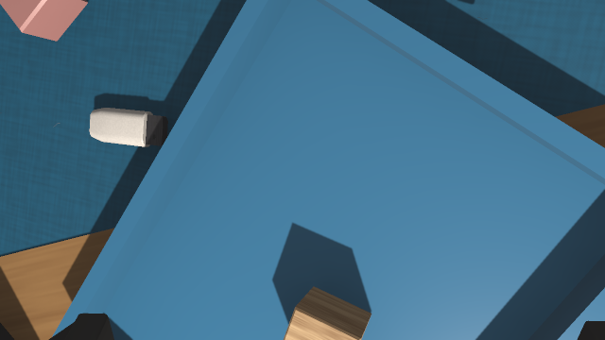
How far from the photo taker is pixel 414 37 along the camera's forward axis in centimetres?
16.7

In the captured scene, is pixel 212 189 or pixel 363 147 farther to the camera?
pixel 212 189

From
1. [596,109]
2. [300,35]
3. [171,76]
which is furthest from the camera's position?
[171,76]

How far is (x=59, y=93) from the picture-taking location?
0.798 ft

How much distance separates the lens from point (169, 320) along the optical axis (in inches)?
8.95

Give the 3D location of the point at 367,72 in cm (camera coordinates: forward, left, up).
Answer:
(19.1, -2.7, 4.0)

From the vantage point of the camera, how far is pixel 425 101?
18.5 centimetres

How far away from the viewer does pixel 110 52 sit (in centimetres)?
23.2

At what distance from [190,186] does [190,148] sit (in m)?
0.02

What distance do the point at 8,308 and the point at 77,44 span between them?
15.2cm

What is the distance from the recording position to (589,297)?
159 mm

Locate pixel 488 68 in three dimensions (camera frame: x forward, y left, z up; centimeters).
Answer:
(18.1, -7.2, 4.0)

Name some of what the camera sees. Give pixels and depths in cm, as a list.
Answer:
- tray (355, 195): 19.6 cm
- plug (128, 127): 22.1 cm

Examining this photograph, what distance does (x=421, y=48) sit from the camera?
0.546 feet

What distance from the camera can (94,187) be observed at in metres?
0.24

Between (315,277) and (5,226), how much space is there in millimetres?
181

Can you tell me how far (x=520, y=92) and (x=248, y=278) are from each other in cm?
13.9

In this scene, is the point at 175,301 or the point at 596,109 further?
the point at 175,301
